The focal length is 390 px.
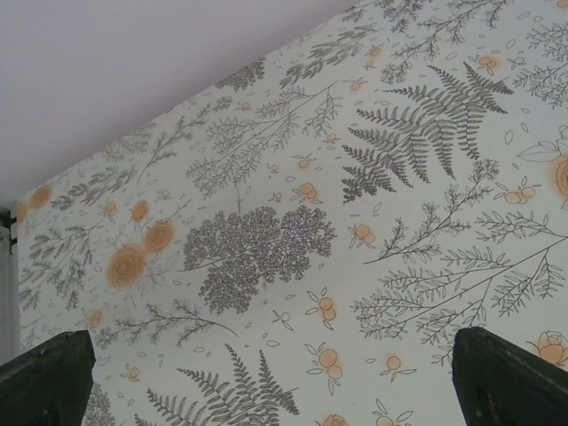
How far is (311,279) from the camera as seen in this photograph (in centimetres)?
28.9

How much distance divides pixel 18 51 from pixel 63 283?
211 millimetres

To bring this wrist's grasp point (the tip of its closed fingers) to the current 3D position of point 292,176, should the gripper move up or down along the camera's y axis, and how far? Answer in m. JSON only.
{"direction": "up", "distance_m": 0.066}

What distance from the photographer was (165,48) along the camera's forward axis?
36.8 centimetres

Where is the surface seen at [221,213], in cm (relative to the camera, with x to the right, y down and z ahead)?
(-5.5, 0.0, 33.5)

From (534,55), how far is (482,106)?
0.06m

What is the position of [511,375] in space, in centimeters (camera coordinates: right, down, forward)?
(4.4, 3.1, 7.6)

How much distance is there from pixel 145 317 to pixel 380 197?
0.21 m

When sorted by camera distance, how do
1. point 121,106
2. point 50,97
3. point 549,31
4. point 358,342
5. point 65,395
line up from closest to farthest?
point 65,395, point 358,342, point 549,31, point 50,97, point 121,106

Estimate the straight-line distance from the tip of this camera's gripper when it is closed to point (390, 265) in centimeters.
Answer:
19.9

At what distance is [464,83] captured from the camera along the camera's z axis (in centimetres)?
32.0

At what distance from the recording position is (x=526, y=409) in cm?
7.2

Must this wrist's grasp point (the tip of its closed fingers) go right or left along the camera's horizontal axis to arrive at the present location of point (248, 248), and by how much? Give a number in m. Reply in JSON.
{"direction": "left", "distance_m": 0.026}

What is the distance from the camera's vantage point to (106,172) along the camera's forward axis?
15.61 inches

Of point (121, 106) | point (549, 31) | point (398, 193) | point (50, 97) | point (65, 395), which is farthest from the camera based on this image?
point (121, 106)

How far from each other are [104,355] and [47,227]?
0.16 metres

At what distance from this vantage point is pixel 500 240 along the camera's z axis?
264mm

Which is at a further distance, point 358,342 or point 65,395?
point 358,342

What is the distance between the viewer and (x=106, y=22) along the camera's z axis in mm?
325

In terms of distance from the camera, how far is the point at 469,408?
0.09 meters

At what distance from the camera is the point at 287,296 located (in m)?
0.29

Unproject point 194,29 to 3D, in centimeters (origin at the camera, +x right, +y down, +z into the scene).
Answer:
(-8.6, -17.7, 36.4)

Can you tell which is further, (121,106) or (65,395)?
(121,106)

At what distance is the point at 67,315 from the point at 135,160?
0.16m

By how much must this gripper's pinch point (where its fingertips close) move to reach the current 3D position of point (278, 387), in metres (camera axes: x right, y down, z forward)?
(-0.001, 0.086, 0.170)

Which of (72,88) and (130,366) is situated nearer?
(130,366)

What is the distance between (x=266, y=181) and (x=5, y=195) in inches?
12.91
